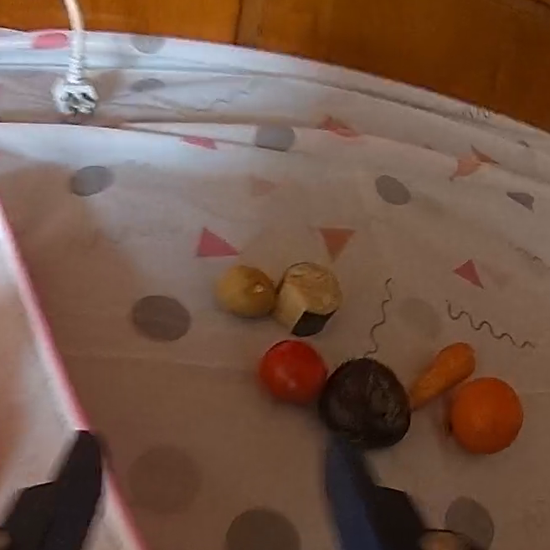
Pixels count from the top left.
> After a quarter turn clockwise, is the dark lumpy fruit at pixel (362, 402) above or below the small pale round fruit at pixel (246, 292)?
[1] above
[2] below
[2] below
> If the arm must approach the dark lumpy fruit at pixel (362, 402) from the side without crossing over the small pale round fruit at pixel (246, 292) in the image, should it come from the right or left?
[1] right
[2] left
[1] right
